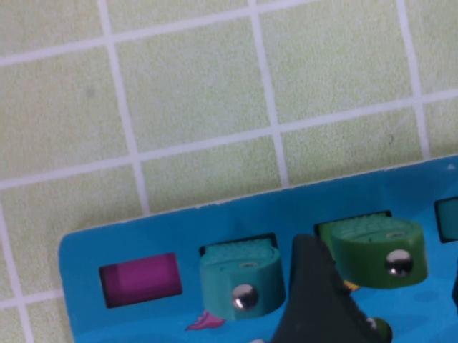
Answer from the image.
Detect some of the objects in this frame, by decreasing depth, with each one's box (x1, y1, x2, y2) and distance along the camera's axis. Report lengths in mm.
1. blue puzzle board: [59, 156, 458, 343]; 143 mm
2. green wooden block: [331, 216, 428, 289]; 108 mm
3. teal wooden block: [200, 239, 286, 320]; 108 mm

